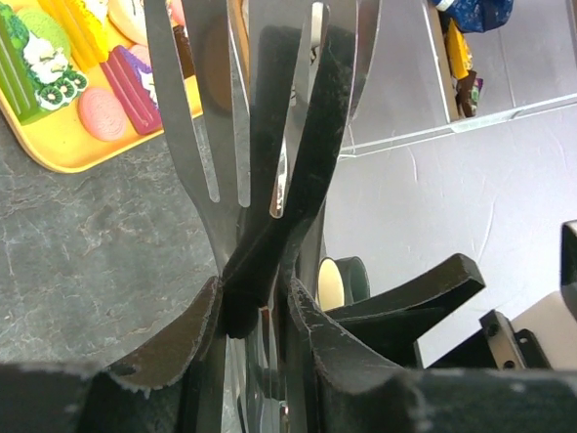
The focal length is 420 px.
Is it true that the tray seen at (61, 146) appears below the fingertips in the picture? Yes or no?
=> no
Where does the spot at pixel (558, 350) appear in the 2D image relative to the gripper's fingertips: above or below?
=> below
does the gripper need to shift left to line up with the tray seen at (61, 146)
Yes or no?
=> yes
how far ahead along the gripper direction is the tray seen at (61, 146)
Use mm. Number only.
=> 170
